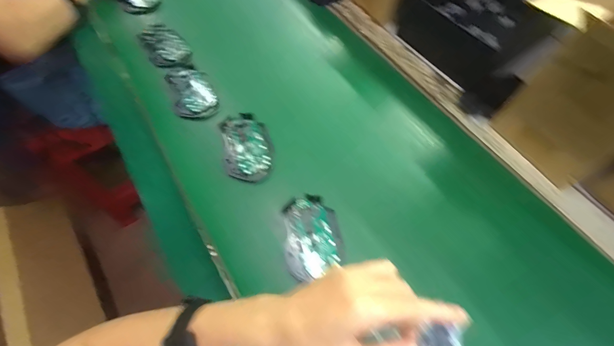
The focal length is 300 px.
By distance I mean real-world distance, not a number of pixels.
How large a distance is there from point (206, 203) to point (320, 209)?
705mm

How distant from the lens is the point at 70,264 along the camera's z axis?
1308 millimetres

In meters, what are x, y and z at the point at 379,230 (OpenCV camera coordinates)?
(0.261, 0.207, 1.076)

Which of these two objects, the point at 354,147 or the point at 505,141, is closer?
the point at 505,141

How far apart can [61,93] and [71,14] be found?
257mm

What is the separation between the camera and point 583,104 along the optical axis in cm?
35.2

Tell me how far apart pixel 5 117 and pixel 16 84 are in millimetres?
414

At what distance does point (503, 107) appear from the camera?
1.388 feet

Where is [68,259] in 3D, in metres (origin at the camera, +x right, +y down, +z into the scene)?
(-1.041, 0.377, 1.297)

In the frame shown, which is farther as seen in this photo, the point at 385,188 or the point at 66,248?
the point at 66,248

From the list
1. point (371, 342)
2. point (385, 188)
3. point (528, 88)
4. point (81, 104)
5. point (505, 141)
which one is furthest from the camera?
point (385, 188)

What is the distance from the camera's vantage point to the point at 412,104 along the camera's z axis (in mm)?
948

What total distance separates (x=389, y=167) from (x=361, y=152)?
108 millimetres

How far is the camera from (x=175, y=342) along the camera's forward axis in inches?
10.62

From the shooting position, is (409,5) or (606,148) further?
(409,5)

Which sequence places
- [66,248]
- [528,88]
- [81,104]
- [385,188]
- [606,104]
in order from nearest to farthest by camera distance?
1. [606,104]
2. [528,88]
3. [81,104]
4. [385,188]
5. [66,248]

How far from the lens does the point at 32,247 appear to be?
123.6 centimetres

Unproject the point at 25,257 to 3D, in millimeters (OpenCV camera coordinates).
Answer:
(-1160, 349, 1225)

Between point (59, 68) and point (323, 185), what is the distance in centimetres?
80.9

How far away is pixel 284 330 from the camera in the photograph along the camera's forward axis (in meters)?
0.232

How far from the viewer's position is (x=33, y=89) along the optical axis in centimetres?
74.1

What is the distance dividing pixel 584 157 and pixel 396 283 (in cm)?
32.9

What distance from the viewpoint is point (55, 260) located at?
1.275 metres
